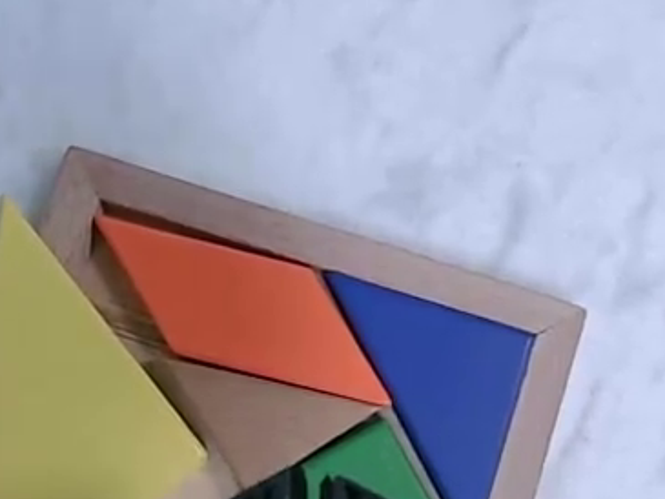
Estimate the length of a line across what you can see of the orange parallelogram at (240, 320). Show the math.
True size ≈ 2.6 cm
Edge pixels: (228, 367), (258, 253)
Apparent size = √((258 − 228)² + (367 − 253)²) = 118 px
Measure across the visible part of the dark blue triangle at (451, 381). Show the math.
True size ≈ 3.5 cm
Edge pixels: (395, 411), (534, 338)
Apparent size = √((534 − 395)² + (411 − 338)²) = 157 px
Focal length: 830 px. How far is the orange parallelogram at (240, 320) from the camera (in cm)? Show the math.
Depth = focal length × true size ÷ apparent size = 830 × 2.6 ÷ 118 = 18.3 cm
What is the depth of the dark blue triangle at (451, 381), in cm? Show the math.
Depth = focal length × true size ÷ apparent size = 830 × 3.5 ÷ 157 = 18.5 cm
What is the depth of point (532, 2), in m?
0.198
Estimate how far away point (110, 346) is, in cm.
17.6
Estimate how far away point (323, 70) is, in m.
0.195
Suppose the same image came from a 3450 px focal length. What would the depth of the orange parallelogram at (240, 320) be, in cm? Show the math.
Depth = focal length × true size ÷ apparent size = 3450 × 2.6 ÷ 118 = 76.0 cm
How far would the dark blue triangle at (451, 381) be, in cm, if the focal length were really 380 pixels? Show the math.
Depth = focal length × true size ÷ apparent size = 380 × 3.5 ÷ 157 = 8.5 cm
